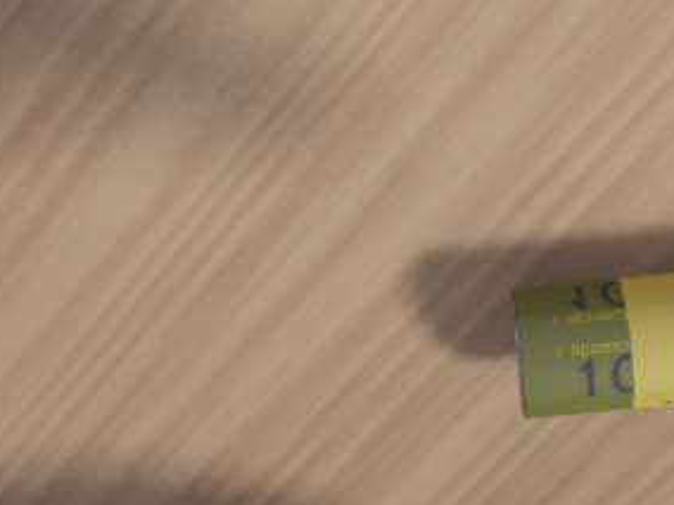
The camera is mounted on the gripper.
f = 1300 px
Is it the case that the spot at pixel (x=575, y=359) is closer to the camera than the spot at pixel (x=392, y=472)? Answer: yes
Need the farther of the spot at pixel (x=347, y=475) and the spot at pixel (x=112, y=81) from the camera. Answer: spot at pixel (x=347, y=475)
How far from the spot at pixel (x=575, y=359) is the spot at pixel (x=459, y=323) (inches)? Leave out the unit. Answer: 1.1
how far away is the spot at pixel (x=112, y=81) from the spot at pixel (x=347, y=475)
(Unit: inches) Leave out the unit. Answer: 3.2
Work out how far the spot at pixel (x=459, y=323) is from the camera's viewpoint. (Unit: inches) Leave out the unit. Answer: 8.7
